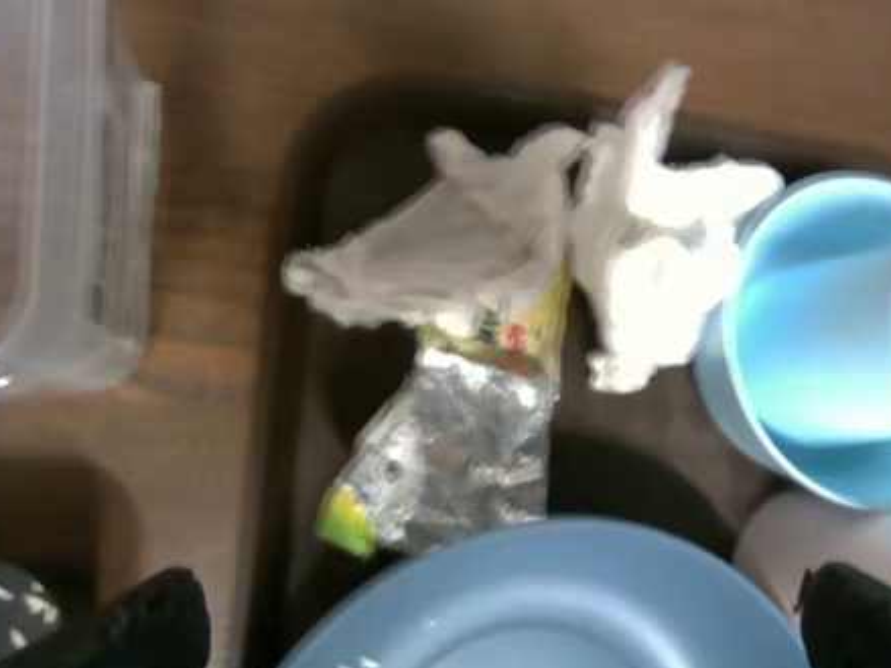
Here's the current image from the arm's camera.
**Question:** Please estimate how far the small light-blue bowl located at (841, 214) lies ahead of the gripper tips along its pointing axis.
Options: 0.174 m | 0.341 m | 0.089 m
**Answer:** 0.174 m

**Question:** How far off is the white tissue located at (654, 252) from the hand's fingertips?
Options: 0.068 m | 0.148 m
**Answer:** 0.148 m

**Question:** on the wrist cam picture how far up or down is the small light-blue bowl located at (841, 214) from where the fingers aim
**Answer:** 0.016 m up

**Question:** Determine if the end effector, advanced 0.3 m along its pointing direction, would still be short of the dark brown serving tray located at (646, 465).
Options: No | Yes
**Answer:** No

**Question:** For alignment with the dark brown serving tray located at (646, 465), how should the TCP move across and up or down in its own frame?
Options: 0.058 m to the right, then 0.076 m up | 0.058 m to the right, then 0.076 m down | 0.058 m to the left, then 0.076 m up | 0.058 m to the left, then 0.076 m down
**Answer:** 0.058 m to the right, then 0.076 m down

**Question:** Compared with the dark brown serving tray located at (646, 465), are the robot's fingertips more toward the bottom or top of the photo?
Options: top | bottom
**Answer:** bottom

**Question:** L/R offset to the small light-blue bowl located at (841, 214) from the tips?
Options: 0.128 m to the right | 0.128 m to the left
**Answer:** 0.128 m to the right

